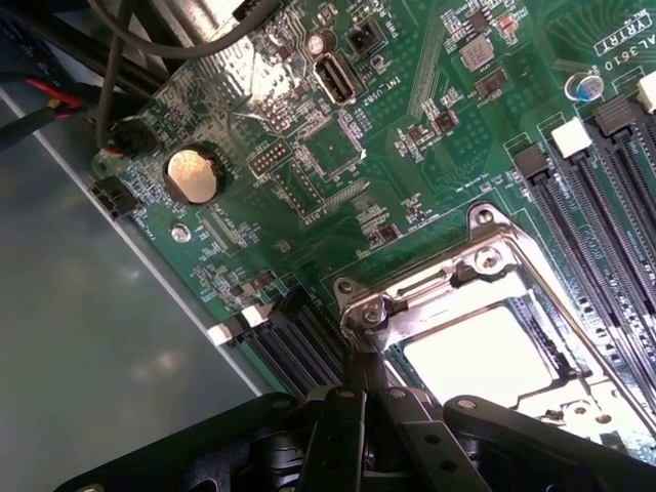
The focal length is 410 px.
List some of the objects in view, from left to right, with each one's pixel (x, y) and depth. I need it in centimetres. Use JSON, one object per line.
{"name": "black cable", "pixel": [29, 119], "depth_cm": 12.2}
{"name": "black cable", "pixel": [90, 52], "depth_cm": 14.5}
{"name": "black cable", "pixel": [111, 81], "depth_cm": 11.4}
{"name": "black cable", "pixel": [186, 54], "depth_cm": 9.8}
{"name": "silver capacitor", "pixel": [323, 41], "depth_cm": 10.9}
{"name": "black USB port", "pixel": [331, 75], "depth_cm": 11.1}
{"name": "green computer motherboard", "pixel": [358, 139], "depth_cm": 13.0}
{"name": "black RAM slot", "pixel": [542, 186], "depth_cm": 11.9}
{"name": "black RAM slot", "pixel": [581, 177], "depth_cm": 11.4}
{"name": "silver capacitor", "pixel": [584, 87], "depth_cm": 10.2}

